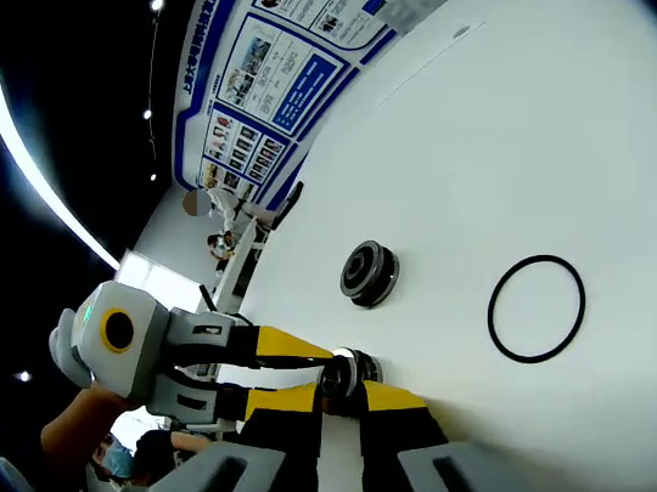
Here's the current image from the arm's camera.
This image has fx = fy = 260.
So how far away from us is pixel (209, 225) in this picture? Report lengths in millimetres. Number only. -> 4177
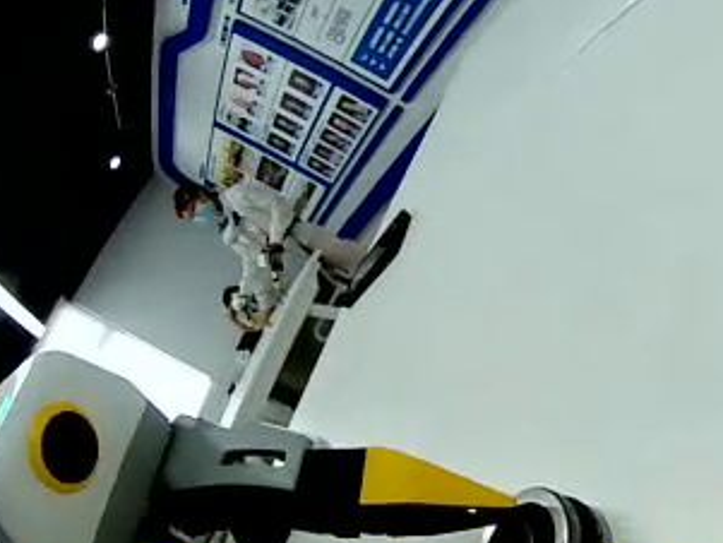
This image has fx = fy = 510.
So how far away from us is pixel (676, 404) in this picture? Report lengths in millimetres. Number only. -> 120
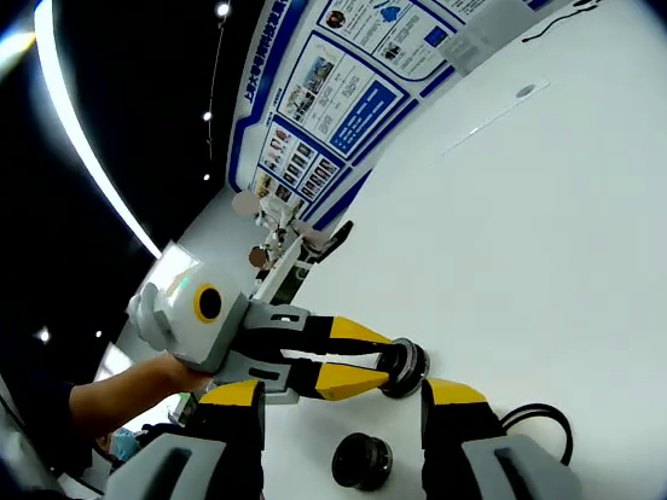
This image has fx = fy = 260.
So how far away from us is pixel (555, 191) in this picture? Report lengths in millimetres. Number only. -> 134
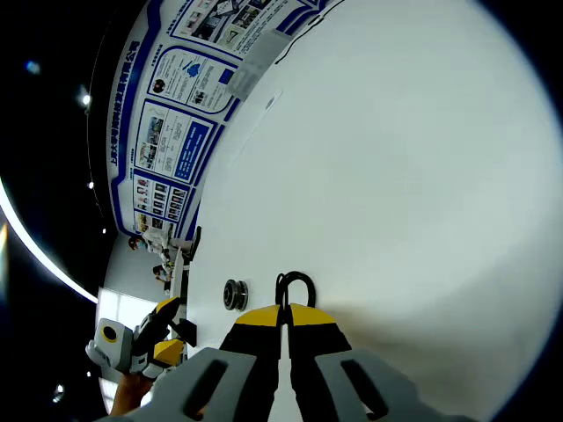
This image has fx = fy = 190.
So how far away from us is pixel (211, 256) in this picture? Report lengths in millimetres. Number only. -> 415
